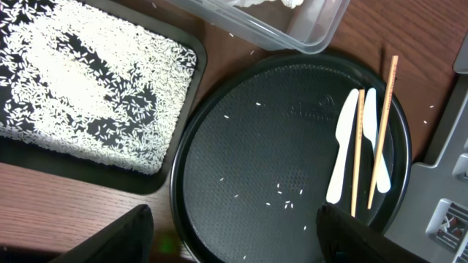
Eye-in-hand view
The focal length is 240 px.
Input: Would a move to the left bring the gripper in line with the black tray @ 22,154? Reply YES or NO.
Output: YES
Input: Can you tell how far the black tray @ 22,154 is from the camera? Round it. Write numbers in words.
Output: twenty-six centimetres
